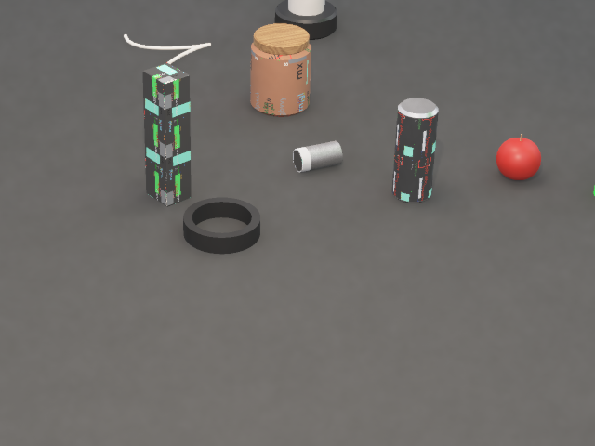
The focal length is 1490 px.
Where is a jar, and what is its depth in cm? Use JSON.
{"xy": [280, 70], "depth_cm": 213.8}
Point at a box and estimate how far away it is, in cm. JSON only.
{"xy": [167, 134], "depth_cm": 190.3}
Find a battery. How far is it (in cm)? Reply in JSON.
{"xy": [317, 156], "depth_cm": 203.4}
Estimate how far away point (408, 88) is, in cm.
227.5
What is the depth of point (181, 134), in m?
1.920
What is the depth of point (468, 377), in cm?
166.4
